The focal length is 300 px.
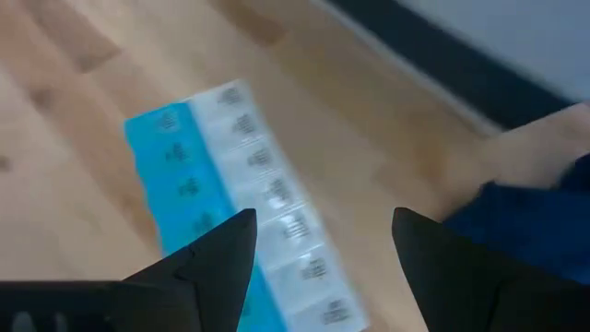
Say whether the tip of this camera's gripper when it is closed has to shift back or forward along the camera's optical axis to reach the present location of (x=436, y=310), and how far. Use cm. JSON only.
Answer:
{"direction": "back", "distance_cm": 3.1}

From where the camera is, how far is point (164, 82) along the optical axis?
26.2 cm

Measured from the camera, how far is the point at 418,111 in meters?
0.262

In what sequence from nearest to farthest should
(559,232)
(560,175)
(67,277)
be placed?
(559,232) < (67,277) < (560,175)

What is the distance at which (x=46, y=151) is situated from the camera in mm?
233

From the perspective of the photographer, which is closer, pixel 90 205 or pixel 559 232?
pixel 559 232

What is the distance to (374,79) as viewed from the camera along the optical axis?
273 millimetres

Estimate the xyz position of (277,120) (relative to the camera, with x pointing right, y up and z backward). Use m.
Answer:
(-0.016, 0.039, -0.253)

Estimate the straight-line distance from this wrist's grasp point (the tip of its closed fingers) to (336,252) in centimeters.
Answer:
11.7

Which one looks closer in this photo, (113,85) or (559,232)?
(559,232)

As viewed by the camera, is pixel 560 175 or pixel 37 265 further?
pixel 560 175

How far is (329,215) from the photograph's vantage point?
0.740 ft

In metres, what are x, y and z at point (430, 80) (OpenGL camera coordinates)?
(0.115, 0.074, -0.255)

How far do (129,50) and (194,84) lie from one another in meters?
0.073

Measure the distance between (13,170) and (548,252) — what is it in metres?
0.364

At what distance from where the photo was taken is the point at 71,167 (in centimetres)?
22.9

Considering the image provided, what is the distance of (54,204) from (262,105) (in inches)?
6.83

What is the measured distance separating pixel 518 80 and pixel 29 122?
36.0 cm

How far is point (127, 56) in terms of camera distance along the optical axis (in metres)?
0.270

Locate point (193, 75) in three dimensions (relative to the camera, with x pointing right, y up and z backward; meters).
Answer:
(-0.092, 0.082, -0.266)

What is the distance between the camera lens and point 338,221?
8.82 inches

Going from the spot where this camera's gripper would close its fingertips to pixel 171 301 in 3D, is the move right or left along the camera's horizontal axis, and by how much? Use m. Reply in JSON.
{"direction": "left", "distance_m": 0.031}

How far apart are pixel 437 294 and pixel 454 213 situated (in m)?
0.175

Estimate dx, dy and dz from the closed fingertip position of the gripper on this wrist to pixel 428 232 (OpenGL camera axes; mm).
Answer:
(26, 0, 27)

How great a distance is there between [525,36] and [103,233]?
0.289 meters

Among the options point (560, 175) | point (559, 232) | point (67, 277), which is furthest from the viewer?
point (560, 175)

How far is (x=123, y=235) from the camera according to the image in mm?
213
